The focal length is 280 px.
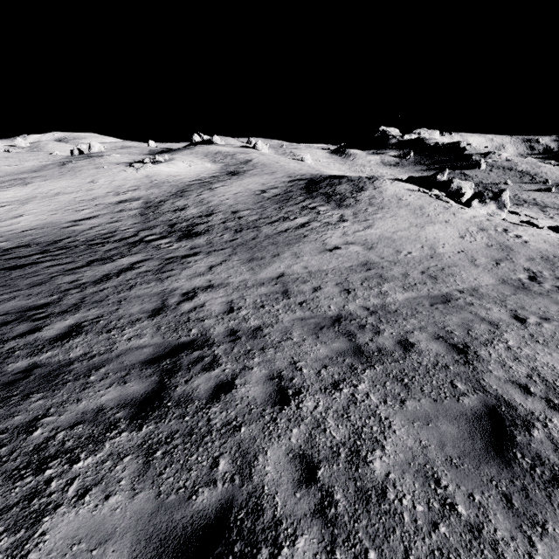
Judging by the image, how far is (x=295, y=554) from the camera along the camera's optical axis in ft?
8.19

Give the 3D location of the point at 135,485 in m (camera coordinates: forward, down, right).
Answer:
(3.15, 2.32, -1.62)

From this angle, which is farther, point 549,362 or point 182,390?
point 549,362

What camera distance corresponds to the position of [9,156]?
38.4 m

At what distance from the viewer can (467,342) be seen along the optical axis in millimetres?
6344

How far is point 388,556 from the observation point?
2488 mm

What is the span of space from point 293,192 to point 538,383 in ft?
85.6

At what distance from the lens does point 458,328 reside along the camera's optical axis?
7.05m

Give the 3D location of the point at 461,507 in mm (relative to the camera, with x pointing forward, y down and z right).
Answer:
(2920, 2377, 1903)

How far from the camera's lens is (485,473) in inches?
129

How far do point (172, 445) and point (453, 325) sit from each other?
6994 millimetres

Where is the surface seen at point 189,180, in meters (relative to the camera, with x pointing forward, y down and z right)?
(37.03, -13.13, -11.86)

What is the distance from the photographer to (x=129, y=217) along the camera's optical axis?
73.3 ft

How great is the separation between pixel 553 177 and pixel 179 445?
100069 millimetres

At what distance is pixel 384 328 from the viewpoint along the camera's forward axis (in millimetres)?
7152

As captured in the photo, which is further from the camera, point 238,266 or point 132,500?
point 238,266

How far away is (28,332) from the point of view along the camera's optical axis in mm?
7090

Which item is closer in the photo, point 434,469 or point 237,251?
point 434,469

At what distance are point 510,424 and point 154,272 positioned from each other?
1168cm

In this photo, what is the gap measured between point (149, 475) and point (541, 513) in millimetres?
4224

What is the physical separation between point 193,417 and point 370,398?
9.24 feet

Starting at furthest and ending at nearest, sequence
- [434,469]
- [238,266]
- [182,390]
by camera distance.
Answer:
[238,266]
[182,390]
[434,469]

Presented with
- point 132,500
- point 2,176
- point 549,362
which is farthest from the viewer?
point 2,176
